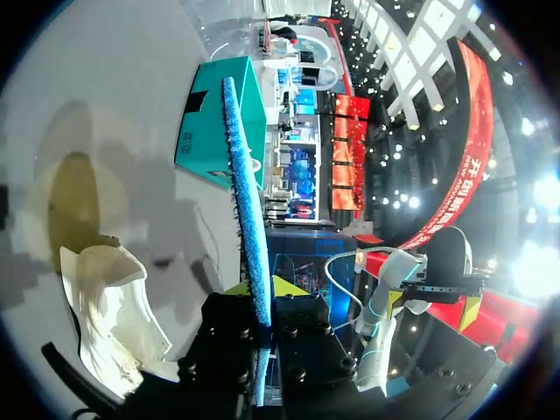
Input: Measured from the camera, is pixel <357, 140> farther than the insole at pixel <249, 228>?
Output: Yes
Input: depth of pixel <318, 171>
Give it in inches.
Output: About 279.0 inches
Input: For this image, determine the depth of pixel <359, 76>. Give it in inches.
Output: About 237.5 inches
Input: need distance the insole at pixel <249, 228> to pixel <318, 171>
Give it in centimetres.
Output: About 740.9 centimetres
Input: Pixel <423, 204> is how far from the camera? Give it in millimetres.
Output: About 4021 millimetres
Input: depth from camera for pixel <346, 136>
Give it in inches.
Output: About 265.7 inches
